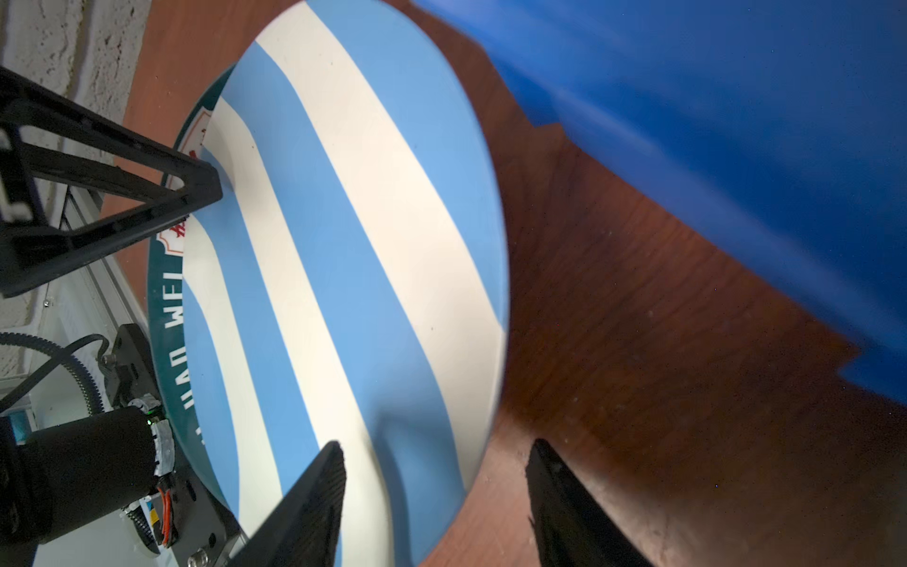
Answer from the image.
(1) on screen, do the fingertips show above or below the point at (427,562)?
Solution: above
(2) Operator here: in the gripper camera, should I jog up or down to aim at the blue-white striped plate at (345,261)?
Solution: up
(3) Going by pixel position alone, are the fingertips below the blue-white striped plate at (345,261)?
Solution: yes
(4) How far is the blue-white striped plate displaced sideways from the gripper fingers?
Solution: left 3 centimeters
